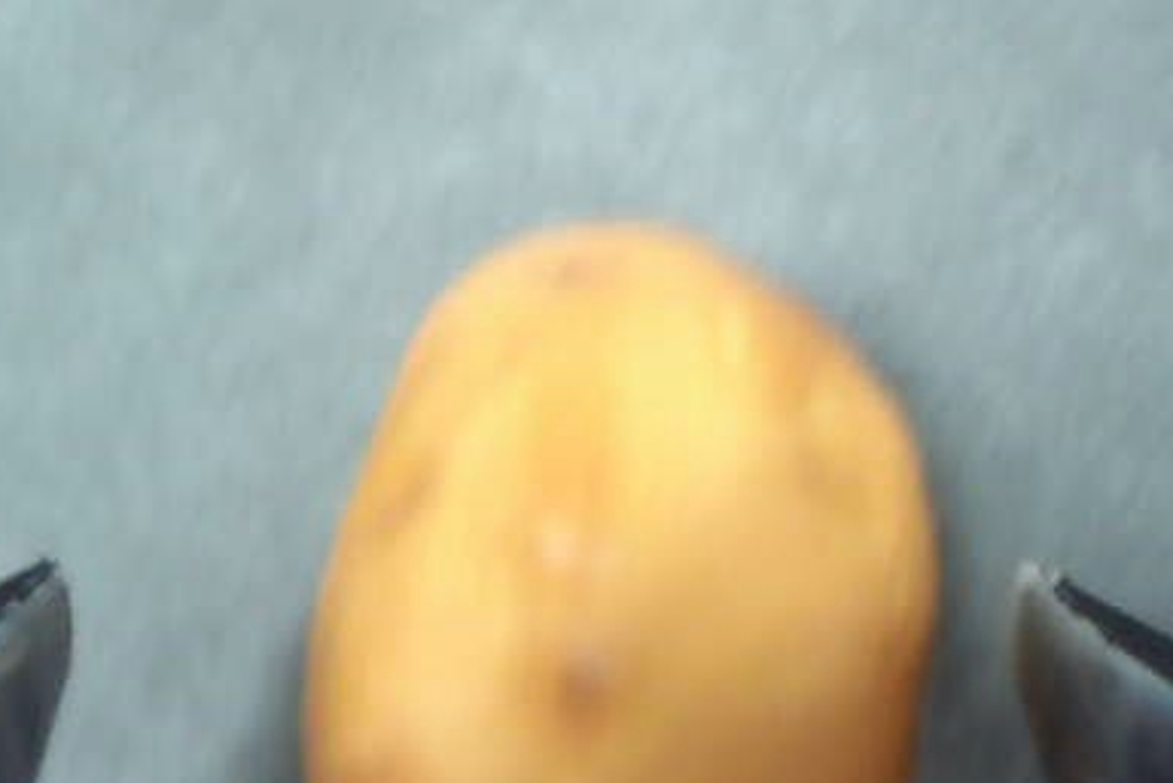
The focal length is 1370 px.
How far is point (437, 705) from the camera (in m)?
0.113
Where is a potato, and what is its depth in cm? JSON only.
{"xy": [626, 620], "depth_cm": 11.2}
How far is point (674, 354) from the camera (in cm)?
12.5
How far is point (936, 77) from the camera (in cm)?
21.6
